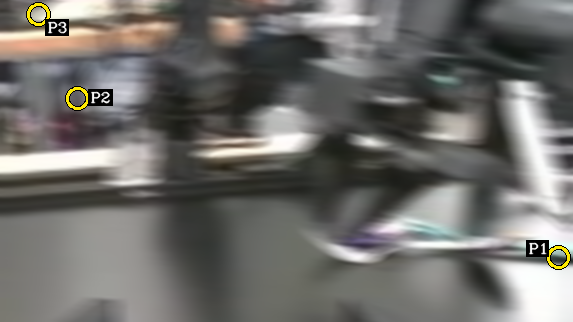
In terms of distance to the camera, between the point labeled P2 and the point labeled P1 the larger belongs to the point labeled P2.
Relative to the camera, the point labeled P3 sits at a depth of 212 cm.
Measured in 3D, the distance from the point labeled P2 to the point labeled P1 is 265 cm.
